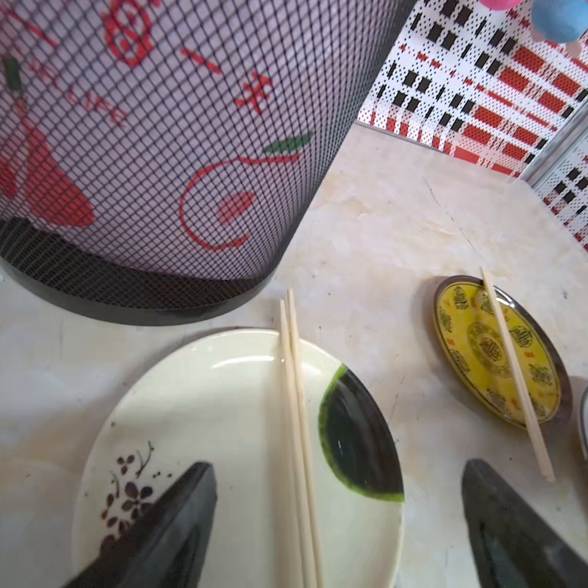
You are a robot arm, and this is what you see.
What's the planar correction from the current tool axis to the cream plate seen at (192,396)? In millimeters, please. 76 mm left, 37 mm down
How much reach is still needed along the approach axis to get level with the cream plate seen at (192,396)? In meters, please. roughly 0.070 m
